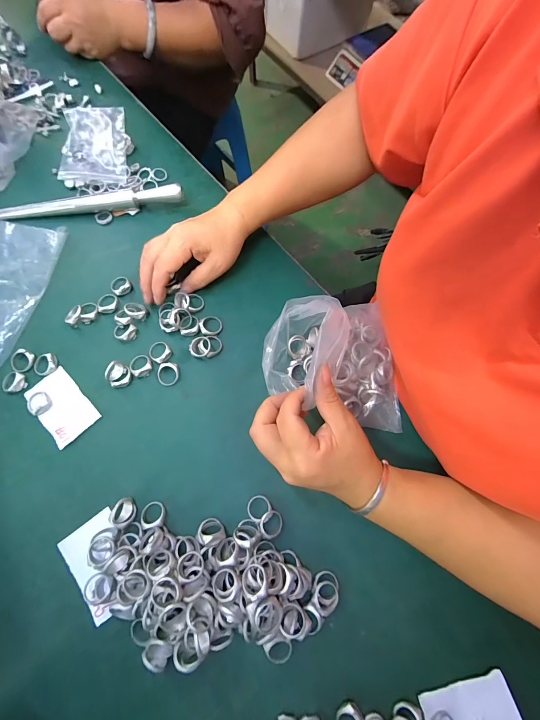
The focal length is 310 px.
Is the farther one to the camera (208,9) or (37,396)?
(208,9)

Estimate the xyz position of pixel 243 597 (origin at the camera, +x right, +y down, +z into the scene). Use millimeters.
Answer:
(-22, 193, 252)

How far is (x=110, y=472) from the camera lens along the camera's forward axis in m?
0.310

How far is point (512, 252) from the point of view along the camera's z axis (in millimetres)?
179

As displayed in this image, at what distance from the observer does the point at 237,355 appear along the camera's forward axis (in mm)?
346

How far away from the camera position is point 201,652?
0.235 meters

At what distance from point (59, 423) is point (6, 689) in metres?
0.215

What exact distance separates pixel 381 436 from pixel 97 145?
1.730 feet

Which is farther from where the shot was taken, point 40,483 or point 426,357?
point 40,483

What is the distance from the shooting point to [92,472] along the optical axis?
312mm

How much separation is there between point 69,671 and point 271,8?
1.743m

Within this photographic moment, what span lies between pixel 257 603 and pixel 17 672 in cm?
21.0

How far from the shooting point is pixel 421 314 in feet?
0.805

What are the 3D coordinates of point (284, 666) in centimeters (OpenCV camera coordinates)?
(1.2, 25.6, 25.8)

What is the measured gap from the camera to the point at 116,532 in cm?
28.4

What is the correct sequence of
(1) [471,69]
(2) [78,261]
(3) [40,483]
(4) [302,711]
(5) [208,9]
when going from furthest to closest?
(5) [208,9] → (2) [78,261] → (3) [40,483] → (4) [302,711] → (1) [471,69]

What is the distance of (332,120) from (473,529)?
15.22 inches

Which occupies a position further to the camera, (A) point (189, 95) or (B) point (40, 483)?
(A) point (189, 95)

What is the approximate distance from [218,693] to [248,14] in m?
0.833

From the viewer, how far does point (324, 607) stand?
265mm

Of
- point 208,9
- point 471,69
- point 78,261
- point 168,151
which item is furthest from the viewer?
point 208,9

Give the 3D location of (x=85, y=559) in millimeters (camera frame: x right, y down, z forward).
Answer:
(-166, 180, 279)

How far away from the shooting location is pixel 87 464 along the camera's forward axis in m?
0.314
